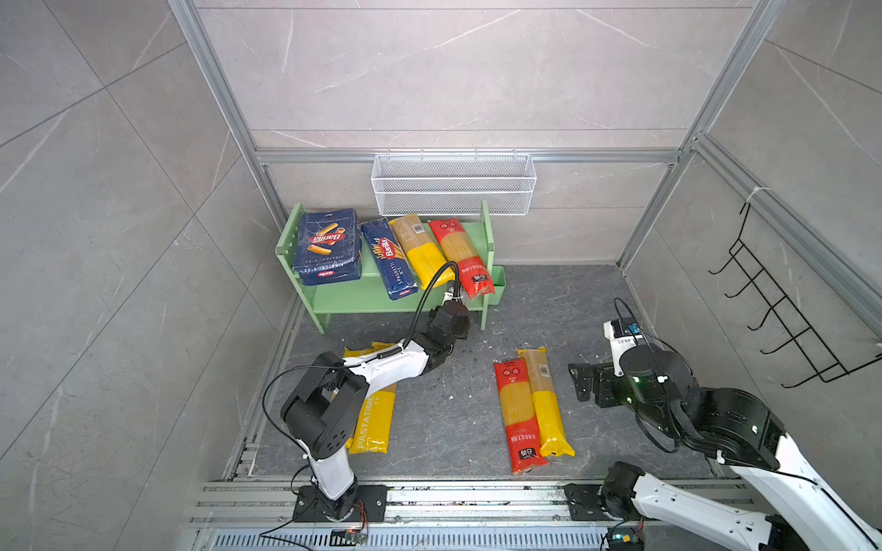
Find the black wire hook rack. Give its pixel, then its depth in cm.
(829, 368), 59.1 cm
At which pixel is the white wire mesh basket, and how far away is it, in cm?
(398, 190), 95.2 cm
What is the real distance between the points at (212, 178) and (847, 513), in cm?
122.1
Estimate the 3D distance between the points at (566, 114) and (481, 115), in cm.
21.8
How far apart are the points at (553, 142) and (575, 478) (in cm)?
86.3
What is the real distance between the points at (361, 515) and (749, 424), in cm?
71.9
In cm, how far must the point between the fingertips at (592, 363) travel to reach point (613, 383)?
10.4
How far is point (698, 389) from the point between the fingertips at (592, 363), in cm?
21.4
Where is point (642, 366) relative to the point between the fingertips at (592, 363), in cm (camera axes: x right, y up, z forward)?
-2.6, 4.1, -21.4
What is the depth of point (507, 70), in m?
0.781
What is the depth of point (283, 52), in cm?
75.6
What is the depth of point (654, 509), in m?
0.602
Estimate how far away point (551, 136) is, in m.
0.903
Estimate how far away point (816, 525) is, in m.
0.386
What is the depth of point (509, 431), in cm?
83.9
